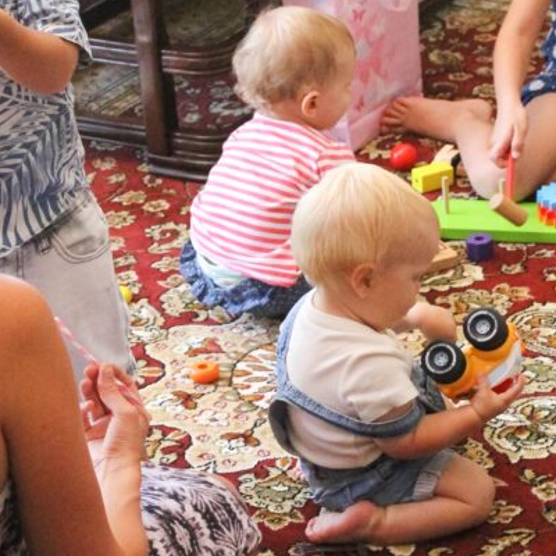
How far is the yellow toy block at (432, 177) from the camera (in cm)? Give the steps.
Edges: (410, 179), (453, 179)
True size ≈ 7.1 cm
Size in pixels = 453 − 410 = 43 px
Focal length ≈ 1580 px
Depth = focal length × true size / size in pixels = 1580 × 7.1 / 43 = 260.9 cm
